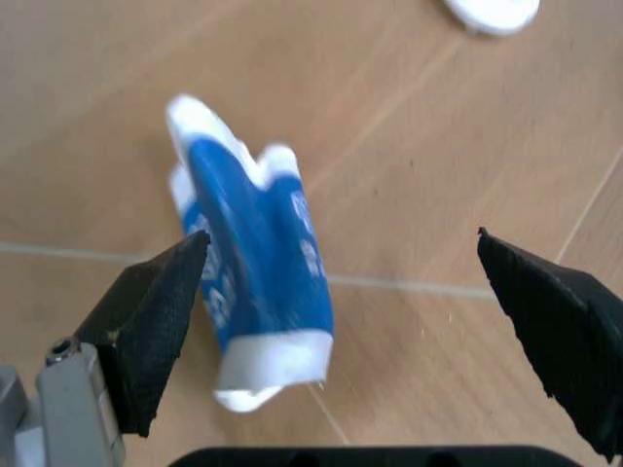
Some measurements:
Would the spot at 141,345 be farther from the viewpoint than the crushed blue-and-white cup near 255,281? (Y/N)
N

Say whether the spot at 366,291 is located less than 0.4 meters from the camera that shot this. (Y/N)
Y

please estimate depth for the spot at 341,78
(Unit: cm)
It's roughly 26.8 centimeters from the lens.

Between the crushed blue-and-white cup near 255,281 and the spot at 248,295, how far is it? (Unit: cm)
About 0.6 centimeters apart.

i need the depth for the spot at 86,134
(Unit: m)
It's 0.231 meters away.

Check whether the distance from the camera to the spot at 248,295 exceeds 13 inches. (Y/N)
N

